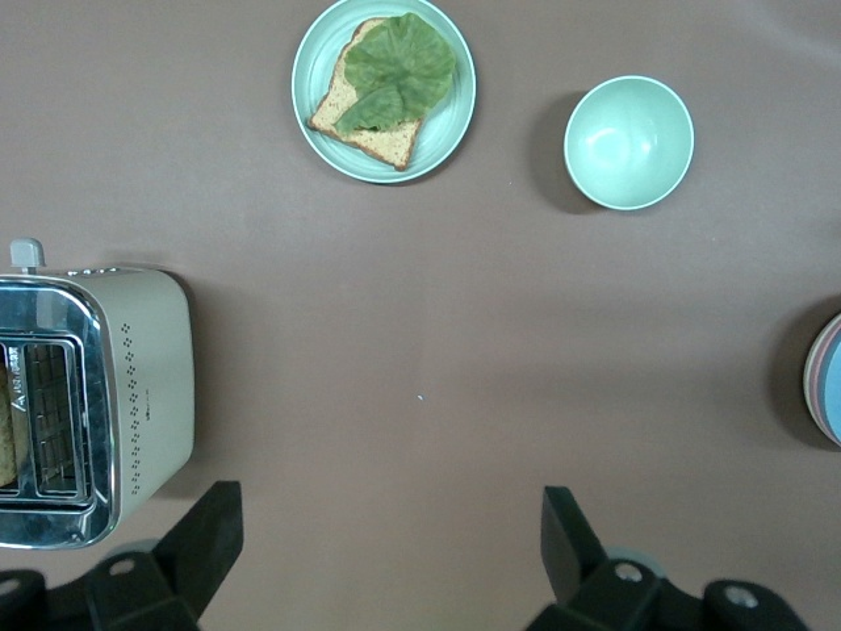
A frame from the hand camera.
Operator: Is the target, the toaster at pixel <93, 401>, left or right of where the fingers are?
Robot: It's left for the toaster at pixel <93, 401>.
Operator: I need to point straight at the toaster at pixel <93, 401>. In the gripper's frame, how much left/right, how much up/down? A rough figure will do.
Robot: Shift 0.28 metres left and 0.03 metres down.
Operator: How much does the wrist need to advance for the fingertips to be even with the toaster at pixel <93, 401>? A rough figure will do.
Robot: Approx. 0.27 metres.
